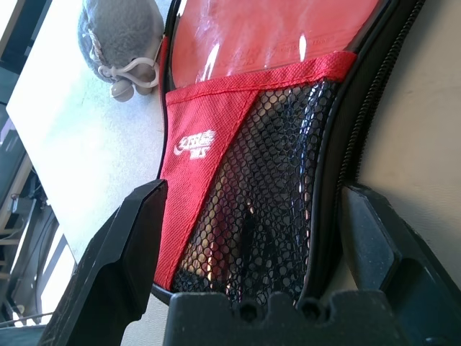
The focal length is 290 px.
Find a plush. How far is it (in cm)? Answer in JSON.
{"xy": [120, 32], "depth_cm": 22.0}
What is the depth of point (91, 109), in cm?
32.6
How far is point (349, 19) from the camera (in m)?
0.132
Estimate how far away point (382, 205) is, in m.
0.094
